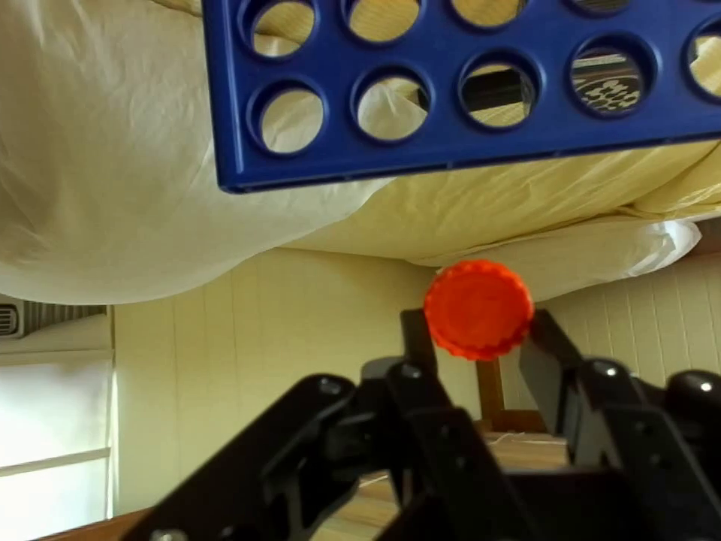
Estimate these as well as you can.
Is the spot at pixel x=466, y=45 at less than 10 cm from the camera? no
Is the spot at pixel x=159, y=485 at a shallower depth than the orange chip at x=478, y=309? no
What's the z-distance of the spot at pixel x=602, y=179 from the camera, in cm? 107.0 cm
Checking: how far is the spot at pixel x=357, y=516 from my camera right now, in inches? 45.4 in
